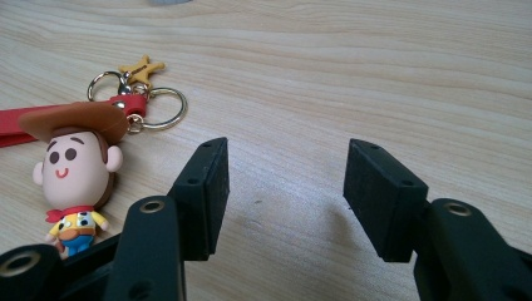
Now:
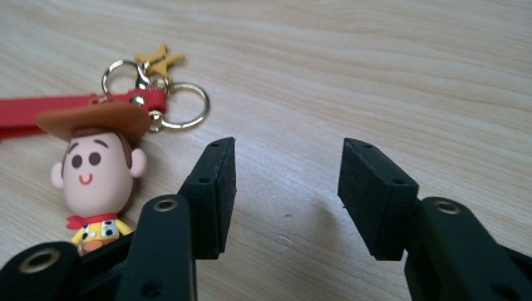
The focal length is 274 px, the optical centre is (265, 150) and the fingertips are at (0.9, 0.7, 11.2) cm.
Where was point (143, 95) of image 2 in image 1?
[124, 101]
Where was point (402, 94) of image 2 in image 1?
[372, 84]
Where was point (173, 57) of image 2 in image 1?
[153, 65]
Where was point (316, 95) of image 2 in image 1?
[288, 91]
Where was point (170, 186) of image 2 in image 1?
[147, 181]
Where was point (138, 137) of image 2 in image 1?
[118, 138]
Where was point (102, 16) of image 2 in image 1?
[91, 36]
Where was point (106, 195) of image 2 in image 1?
[81, 187]
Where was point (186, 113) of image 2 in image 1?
[164, 115]
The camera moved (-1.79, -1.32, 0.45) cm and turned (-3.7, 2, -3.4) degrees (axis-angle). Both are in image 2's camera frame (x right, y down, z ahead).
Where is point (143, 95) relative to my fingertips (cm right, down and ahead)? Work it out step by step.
In image 1: (124, 101)
Lens distortion: small
Without the rotation = (124, 101) rotated by (3.7, -2, 3.4) degrees = (113, 72)
Shift in x = 113 - 143 = -30 px
Pixels from centre = 113 - 265 = -152 px
Depth = (focal length × move right - pixels from centre × move ahead) / shift = (274 × (-1.79) - (-152) × 0.45) / (-30) = (-490.46 - (-68.4)) / (-30) = -422.06 / (-30) = 14.1 cm
Right of the camera = (x - centre x) × depth / focal length = (143 - 265) × 14.1 / 274 = -6.3 cm
Down from the camera = (y - centre y) × depth / focal length = (95 - 150) × 14.1 / 274 = -2.8 cm
From the fingertips = (right, down, depth) - fingertips = (-6.3, -2.8, 14.1) - (0.9, 0.7, 11.2) = (-7.2, -3.5, 2.9) cm
If I closed now, would that point be between the fingertips? no
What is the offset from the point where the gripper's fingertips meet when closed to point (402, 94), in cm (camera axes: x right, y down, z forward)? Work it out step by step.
In image 1: (372, 84)
Lens distortion: small
Without the rotation = (372, 84) rotated by (3.7, -2, 3.4) degrees = (367, 72)
Shift in x = 367 - 402 = -35 px
Pixels from centre = 367 - 265 = 102 px
Depth = (focal length × move right - pixels from centre × move ahead) / shift = (274 × (-1.79) - 102 × 0.45) / (-35) = (-490.46 - 45.9) / (-35) = -536.36 / (-35) = 15.3 cm
Right of the camera = (x - centre x) × depth / focal length = (402 - 265) × 15.3 / 274 = 7.6 cm
Down from the camera = (y - centre y) × depth / focal length = (94 - 150) × 15.3 / 274 = -3.1 cm
From the fingertips = (right, down, depth) - fingertips = (7.6, -3.1, 15.3) - (0.9, 0.7, 11.2) = (6.7, -3.8, 4.1) cm
If I closed now, would that point be between the fingertips? no
